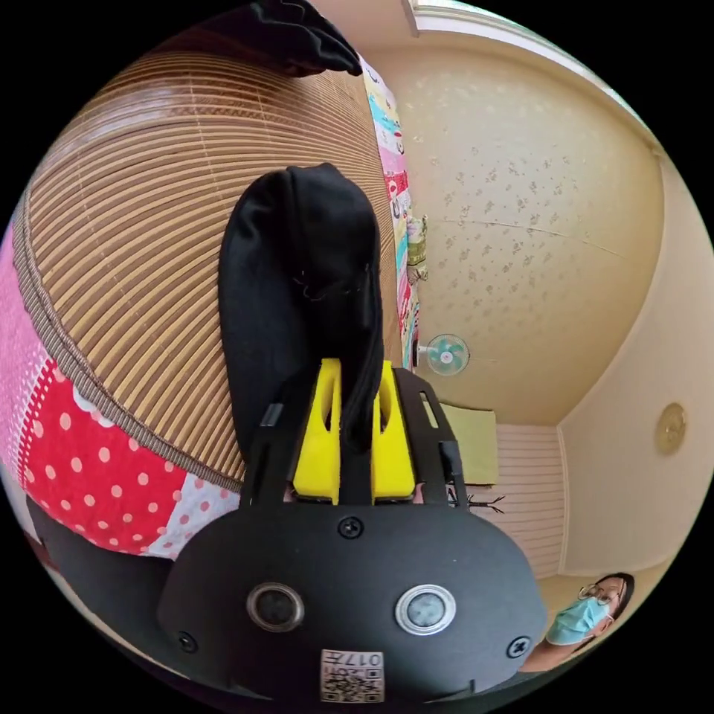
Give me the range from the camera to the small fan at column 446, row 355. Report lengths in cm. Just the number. 188.3
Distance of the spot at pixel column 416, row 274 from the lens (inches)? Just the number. 58.1
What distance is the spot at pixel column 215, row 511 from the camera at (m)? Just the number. 0.171
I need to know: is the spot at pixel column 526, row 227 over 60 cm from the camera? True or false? True
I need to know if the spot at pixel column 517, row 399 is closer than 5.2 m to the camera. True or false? True
